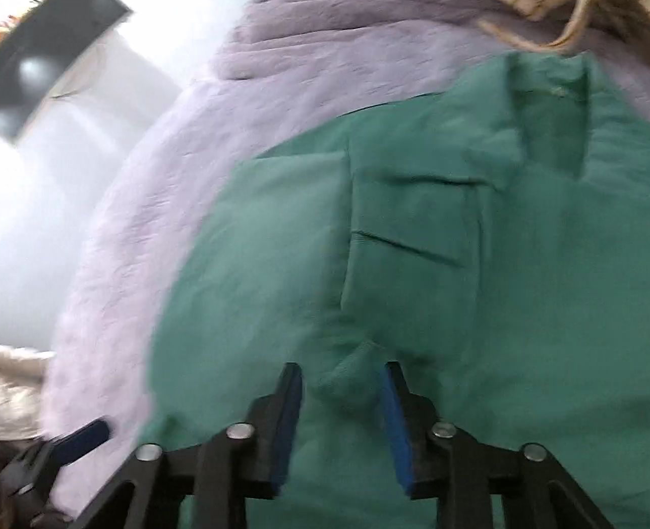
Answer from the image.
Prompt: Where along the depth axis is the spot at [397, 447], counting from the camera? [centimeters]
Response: 7.8 cm

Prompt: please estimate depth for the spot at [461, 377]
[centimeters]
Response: 12.3 cm

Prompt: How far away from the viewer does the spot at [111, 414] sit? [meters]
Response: 0.263 m

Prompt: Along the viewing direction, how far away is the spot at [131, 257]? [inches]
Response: 13.7 in

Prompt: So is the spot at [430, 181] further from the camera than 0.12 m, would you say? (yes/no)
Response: yes

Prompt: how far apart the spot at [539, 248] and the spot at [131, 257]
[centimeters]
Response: 42.0 cm

